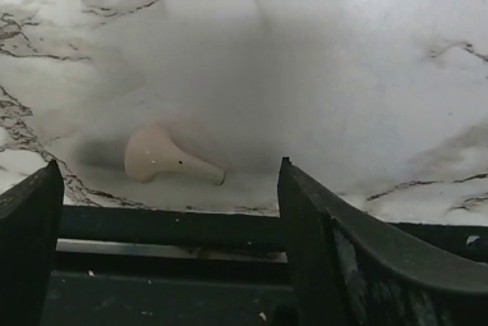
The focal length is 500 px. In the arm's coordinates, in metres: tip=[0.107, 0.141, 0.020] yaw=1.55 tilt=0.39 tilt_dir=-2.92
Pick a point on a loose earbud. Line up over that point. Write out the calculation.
Loose earbud: at (151, 154)
Spot straight below the gripper: (173, 160)
Gap right in the image ≈ -0.007 m
Gap up in the image ≈ 0.003 m
Image right, in the arm's axes = (cos(yaw), sin(yaw)) = (cos(1.55), sin(1.55)) = (0.021, 1.000)
Image up, in the arm's axes = (-sin(yaw), cos(yaw)) = (-1.000, 0.021)
Move = gap right × image right + gap up × image up = -0.007 × (0.021, 1.000) + 0.003 × (-1.000, 0.021) = (-0.003, -0.007) m
Target = tip + move = (0.107, 0.141) + (-0.003, -0.007) = (0.104, 0.134) m
Length of the move = √((-0.003)² + (-0.007)²) = 0.008 m
Lined up already (within 0.02 m)? 0.008 < 0.02, so yes
